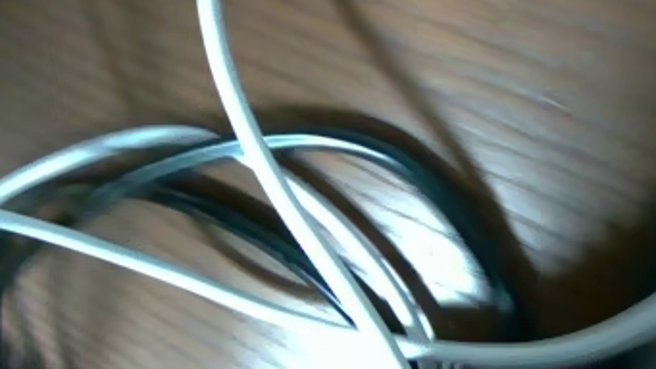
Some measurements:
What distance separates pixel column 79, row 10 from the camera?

12.2 centimeters or so.

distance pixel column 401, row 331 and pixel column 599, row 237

3.4 centimeters or so.

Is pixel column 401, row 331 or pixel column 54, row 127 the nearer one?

That would be pixel column 401, row 331.

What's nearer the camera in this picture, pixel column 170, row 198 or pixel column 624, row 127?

Pixel column 624, row 127 is the nearer one.

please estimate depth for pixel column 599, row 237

Its depth is about 8.2 centimeters.

